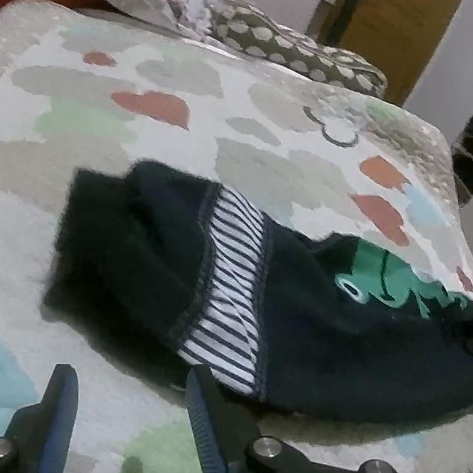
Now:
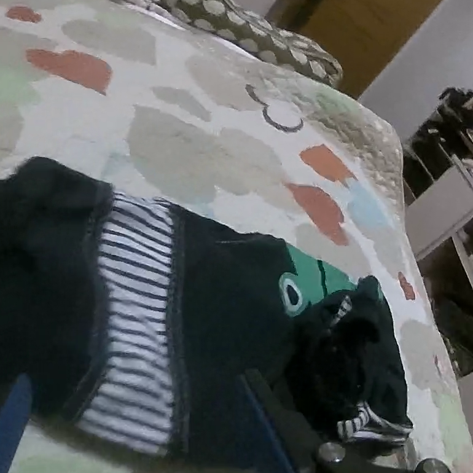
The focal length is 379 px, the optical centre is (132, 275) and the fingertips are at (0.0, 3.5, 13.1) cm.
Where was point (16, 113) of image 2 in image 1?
[121, 150]
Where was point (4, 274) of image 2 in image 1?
[134, 267]
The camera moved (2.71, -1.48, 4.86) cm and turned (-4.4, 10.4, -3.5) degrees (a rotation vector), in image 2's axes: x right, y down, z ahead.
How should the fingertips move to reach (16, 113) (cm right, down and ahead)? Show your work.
Same point in image 1: (121, 150)
Lens distortion: too large to triangulate
Estimated depth ~ 25.6 cm
Right of the camera ~ -8.7 cm
Down from the camera ~ -12.2 cm
From the fingertips = (right, down, depth) - fingertips = (-8.7, -12.2, 25.6) - (0.0, 3.5, 13.1) = (-8.7, -15.7, 12.5) cm
Between the fingers? no
